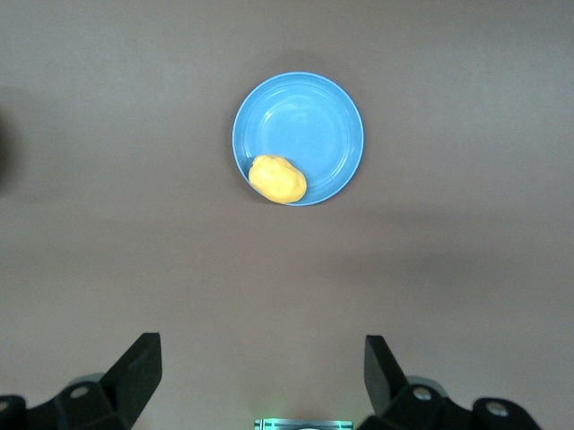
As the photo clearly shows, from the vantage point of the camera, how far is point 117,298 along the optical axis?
24.09 inches

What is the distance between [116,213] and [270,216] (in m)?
0.26

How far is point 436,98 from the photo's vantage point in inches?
21.26

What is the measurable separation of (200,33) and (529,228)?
626mm

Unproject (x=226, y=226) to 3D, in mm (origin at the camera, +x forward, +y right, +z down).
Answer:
(584, -105, 16)

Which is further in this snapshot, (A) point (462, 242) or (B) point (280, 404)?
(B) point (280, 404)

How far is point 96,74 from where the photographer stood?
20.69 inches

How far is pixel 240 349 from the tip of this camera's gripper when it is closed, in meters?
0.52

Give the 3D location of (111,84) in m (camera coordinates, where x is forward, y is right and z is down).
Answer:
(0.529, -0.273, -0.203)

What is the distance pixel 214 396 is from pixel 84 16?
0.68 m

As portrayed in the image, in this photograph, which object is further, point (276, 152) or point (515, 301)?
point (515, 301)

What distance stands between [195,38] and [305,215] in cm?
32.1

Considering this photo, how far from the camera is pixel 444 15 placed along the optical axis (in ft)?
1.68

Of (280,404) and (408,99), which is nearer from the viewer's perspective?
(408,99)

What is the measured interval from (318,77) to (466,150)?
26.8 cm

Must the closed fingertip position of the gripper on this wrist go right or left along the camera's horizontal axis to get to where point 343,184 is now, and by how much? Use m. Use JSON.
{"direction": "right", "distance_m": 0.097}

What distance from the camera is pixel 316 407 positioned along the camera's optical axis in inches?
26.45

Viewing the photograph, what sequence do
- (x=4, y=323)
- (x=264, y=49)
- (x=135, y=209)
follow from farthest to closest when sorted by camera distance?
(x=4, y=323) → (x=135, y=209) → (x=264, y=49)

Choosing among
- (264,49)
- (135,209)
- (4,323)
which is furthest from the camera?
(4,323)

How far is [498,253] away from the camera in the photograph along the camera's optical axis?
0.60 meters

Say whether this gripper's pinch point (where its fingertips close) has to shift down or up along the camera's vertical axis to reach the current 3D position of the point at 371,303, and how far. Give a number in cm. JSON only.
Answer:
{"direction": "down", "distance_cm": 9.6}

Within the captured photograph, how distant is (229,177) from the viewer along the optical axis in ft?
1.85

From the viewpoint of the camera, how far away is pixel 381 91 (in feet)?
1.76

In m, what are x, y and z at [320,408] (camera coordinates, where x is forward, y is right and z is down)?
(0.673, 0.061, 0.377)

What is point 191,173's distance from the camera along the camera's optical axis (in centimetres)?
56.3

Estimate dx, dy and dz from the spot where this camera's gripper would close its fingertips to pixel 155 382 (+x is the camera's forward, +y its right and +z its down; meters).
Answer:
(-0.021, -0.044, 0.009)

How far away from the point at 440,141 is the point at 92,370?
742 millimetres
